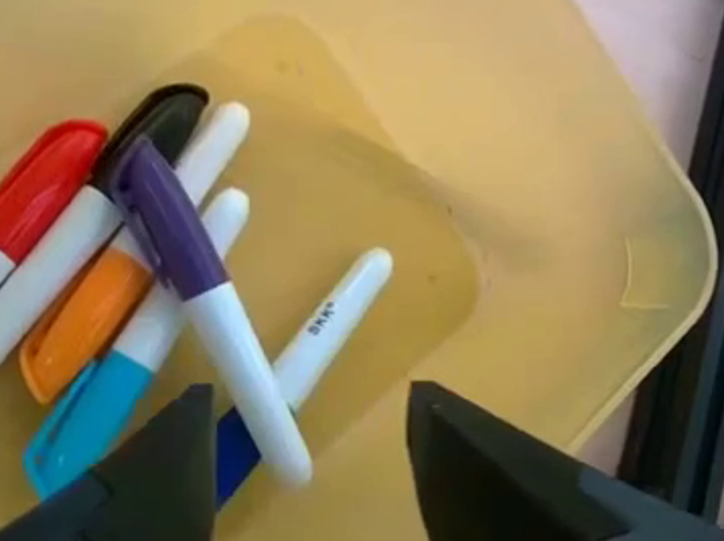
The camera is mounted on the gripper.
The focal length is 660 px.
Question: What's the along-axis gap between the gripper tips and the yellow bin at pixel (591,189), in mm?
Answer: About 122mm

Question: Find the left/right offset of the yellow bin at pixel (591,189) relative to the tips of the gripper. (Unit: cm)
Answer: Right by 9.7cm

